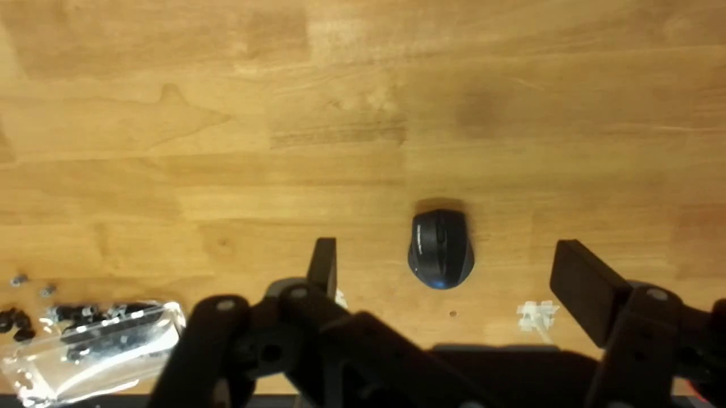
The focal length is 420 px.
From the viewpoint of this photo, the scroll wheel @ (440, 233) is 41.9 cm away.
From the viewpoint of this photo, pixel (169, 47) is 37.4 cm away.
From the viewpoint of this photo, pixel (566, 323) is 50.1 cm away.
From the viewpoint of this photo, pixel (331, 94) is 38.5 cm away.
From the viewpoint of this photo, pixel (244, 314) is 10.7 cm away.
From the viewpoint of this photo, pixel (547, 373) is 8.8 cm away.
